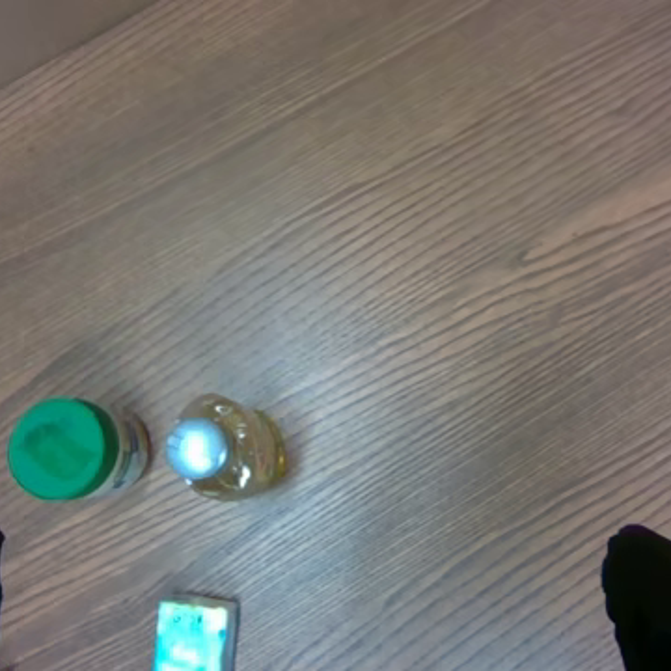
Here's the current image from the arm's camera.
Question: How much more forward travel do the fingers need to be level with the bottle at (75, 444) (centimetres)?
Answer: About 25.0 centimetres

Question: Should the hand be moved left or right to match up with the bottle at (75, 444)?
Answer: Left

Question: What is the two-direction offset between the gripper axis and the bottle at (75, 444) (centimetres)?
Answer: Left 15.7 centimetres; down 15.5 centimetres

